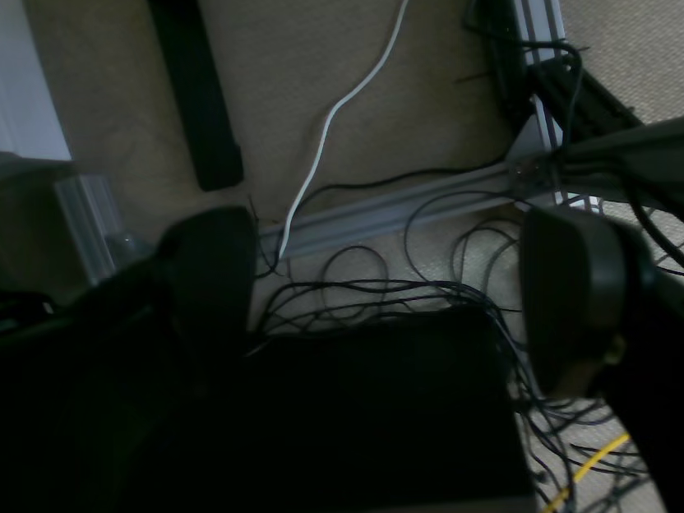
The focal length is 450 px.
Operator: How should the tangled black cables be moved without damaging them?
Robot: Untangle gently, without yanking.
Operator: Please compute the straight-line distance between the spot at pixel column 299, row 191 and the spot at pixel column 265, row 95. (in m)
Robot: 0.178 metres
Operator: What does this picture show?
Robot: A dim view past dark gripper fingers shows metal frame rails, tangled black cables, a white cable and a bit of yellow cable over a beige carpet-like floor.
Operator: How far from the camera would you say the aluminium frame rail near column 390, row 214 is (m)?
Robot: 0.772 metres
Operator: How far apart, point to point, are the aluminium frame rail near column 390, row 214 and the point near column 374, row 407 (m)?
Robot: 0.376 metres
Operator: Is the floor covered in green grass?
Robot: No, the floor is a beige, carpet-like surface.
